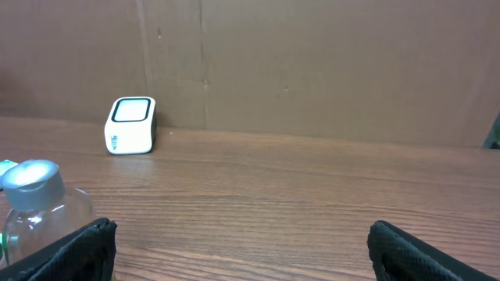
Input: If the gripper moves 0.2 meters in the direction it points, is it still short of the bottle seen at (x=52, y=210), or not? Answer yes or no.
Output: No
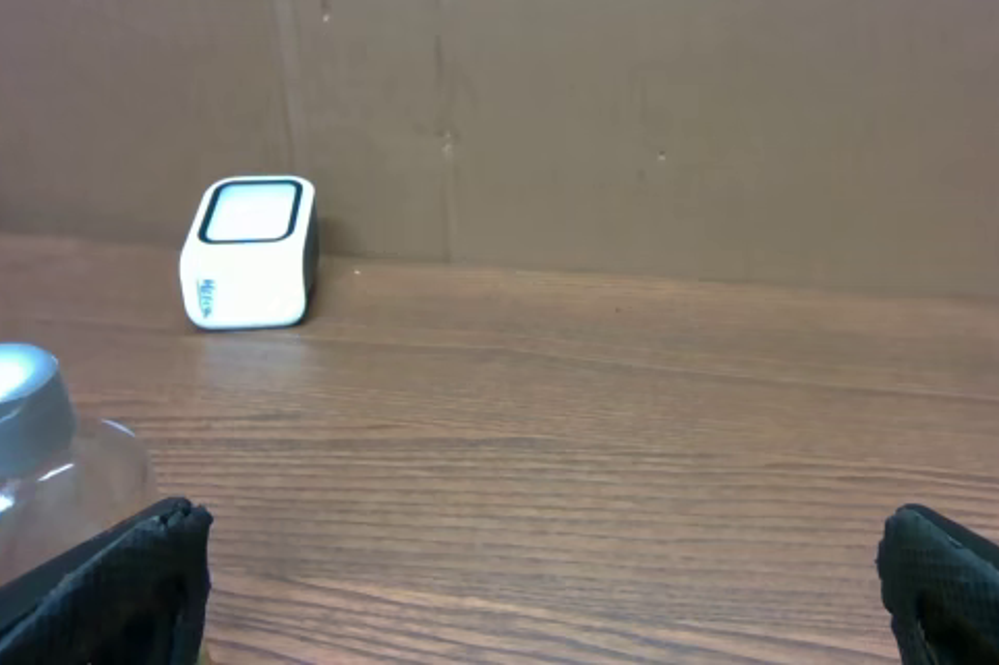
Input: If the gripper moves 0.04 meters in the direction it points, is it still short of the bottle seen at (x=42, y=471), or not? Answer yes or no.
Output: Yes
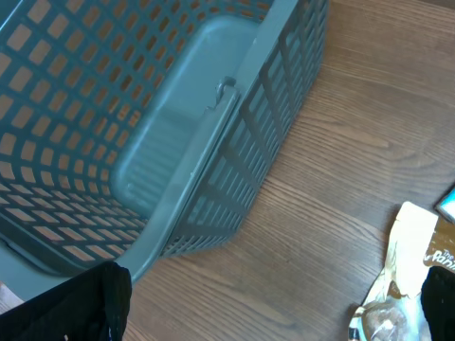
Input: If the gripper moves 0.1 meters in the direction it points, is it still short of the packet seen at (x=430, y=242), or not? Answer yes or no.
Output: Yes
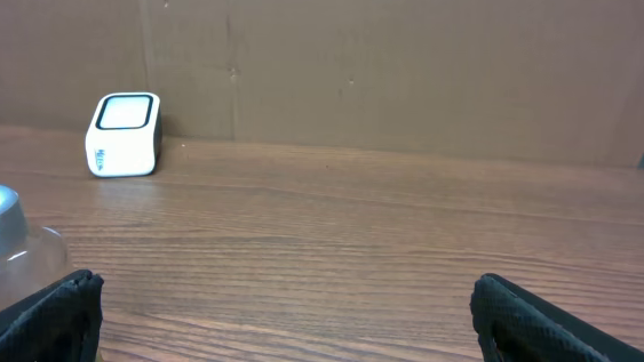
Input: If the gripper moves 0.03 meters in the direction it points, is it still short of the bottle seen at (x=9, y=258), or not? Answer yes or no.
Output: Yes
